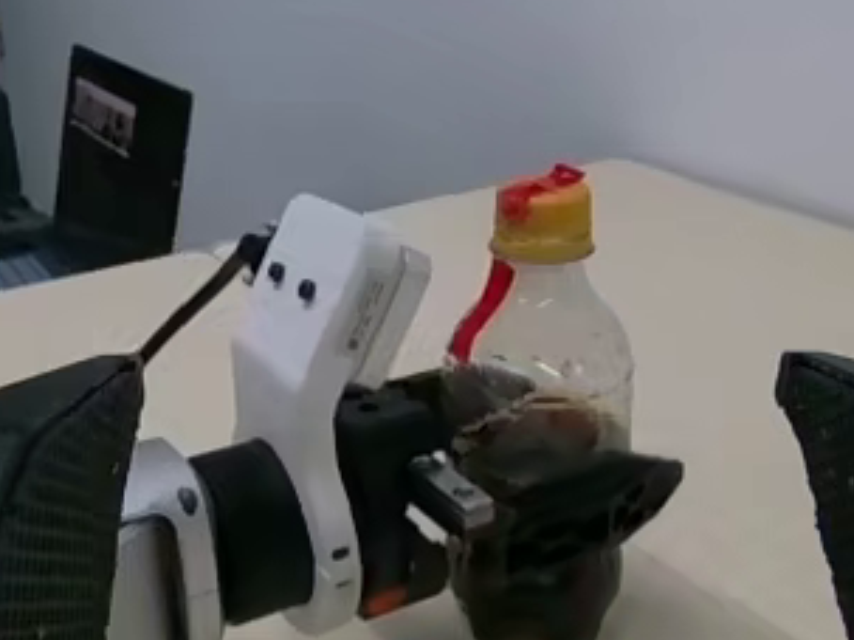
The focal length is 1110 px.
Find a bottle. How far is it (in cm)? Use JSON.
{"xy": [542, 353], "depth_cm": 33.4}
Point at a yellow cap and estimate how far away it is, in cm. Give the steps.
Position in the image: (542, 212)
Edges: (497, 214), (590, 214)
Span in the image = 590 - 497 = 93 px
Actual span: about 2.8 cm
Depth = focal length * actual span / span in the image = 1110 * 2.8 / 93 = 33.4 cm
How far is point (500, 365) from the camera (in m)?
0.335
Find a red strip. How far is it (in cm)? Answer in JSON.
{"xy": [497, 283], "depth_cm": 34.4}
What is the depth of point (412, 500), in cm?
31.1
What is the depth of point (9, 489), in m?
0.071
